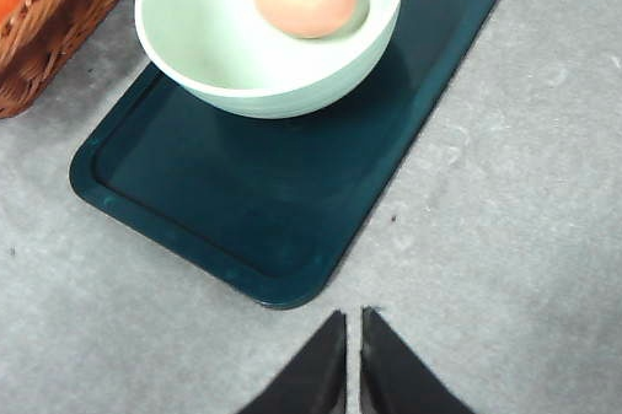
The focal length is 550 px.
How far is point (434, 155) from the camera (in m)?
0.29
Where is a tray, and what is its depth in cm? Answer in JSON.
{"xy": [261, 202], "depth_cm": 28.8}
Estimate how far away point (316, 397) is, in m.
0.09
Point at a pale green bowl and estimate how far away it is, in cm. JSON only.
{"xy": [203, 31], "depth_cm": 30.4}
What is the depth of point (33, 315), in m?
0.28
